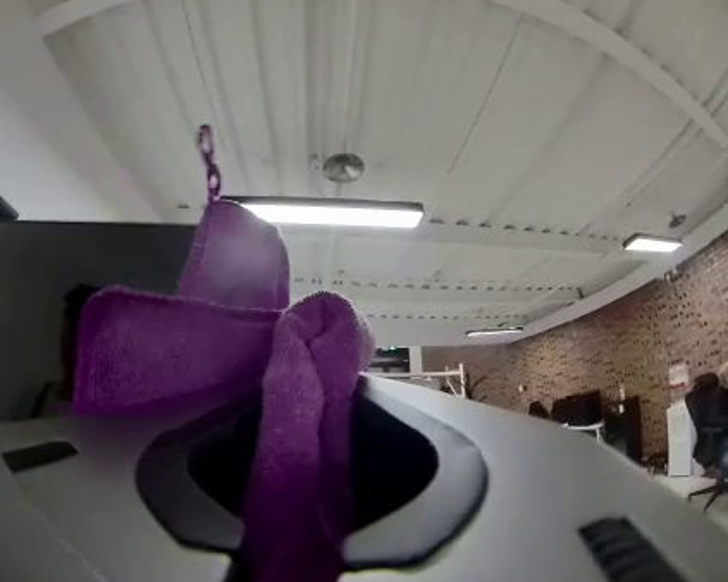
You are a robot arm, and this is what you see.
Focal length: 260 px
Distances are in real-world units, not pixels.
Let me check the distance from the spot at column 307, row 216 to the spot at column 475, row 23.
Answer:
approximately 1.32 meters
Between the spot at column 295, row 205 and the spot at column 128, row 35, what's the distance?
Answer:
approximately 1.28 meters
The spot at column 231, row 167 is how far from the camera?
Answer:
approximately 1.49 meters
